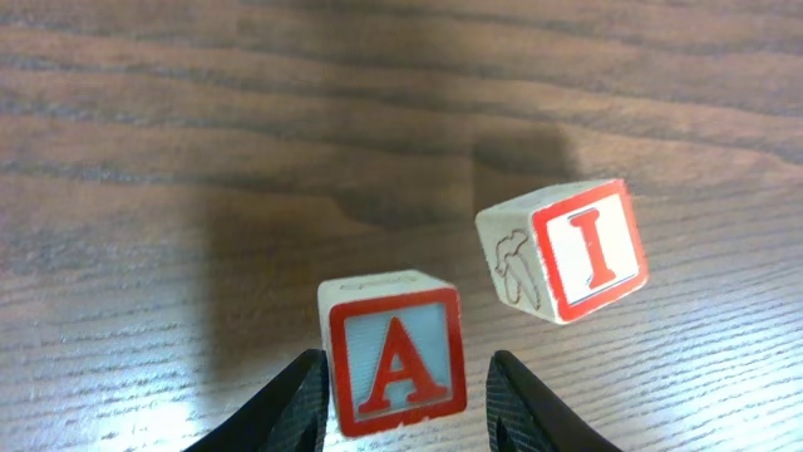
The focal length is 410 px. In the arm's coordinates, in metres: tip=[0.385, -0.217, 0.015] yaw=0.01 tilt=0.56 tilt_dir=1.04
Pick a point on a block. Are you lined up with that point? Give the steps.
Block: at (394, 358)
Going straight down, the gripper lands at: (400, 370)
Error right in the image ≈ -0.005 m
Error up in the image ≈ 0.007 m
Image right, in the arm's axes = (cos(yaw), sin(yaw)) = (cos(0.01), sin(0.01)) = (1.000, 0.010)
Image up, in the arm's axes = (-sin(yaw), cos(yaw)) = (-0.010, 1.000)
Move = error right × image right + error up × image up = -0.005 × (1.000, 0.010) + 0.007 × (-0.010, 1.000) = (-0.005, 0.007) m
Target = tip + move = (0.385, -0.217) + (-0.005, 0.007) = (0.380, -0.210) m
Length of the move = √((-0.005)² + 0.007²) = 0.009 m
Lined up (within 0.02 m)? 0.009 < 0.02, so yes
